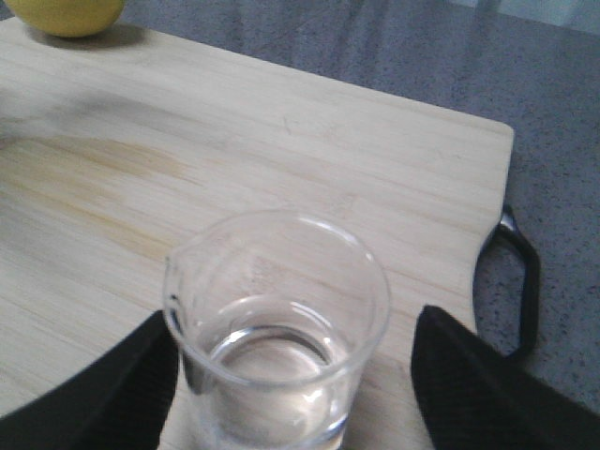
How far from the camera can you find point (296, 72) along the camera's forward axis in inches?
12.86

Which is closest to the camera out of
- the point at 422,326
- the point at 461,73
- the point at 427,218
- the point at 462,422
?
the point at 462,422

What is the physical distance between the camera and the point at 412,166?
9.82 inches

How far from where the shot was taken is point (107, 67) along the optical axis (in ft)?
1.005

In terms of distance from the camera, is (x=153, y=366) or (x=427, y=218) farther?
(x=427, y=218)

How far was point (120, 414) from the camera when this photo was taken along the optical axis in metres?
0.078

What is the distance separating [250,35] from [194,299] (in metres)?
0.352

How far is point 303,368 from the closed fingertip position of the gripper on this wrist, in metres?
0.031

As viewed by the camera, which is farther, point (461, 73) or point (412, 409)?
point (461, 73)

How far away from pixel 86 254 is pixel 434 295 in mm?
138

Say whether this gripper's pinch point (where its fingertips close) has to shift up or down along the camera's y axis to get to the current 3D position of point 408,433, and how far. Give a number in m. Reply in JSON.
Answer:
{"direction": "down", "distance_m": 0.034}

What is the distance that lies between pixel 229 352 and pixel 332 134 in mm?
160

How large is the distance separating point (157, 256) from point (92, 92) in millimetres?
150

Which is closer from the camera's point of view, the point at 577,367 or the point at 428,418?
the point at 428,418

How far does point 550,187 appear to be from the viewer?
10.97 inches

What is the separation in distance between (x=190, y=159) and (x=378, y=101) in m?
0.134

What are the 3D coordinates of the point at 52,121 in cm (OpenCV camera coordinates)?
(-13.7, -5.1, 25.3)

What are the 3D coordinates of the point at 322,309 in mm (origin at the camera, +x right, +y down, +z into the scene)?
(6, 31, 151)

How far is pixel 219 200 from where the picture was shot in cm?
21.5

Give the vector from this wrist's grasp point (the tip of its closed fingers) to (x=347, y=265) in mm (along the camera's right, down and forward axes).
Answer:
(13, -16, 26)

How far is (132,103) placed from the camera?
0.905 ft

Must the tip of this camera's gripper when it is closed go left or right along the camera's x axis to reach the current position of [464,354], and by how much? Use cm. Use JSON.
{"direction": "right", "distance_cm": 3.0}

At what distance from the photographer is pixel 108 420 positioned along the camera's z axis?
0.239 ft

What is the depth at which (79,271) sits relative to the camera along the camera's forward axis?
0.176 m

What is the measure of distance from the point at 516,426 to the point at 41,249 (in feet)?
0.582

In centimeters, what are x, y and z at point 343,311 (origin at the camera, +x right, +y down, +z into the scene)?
(1.3, 3.1, 14.7)

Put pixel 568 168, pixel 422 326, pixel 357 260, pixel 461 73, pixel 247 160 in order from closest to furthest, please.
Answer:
pixel 422 326 < pixel 357 260 < pixel 247 160 < pixel 568 168 < pixel 461 73
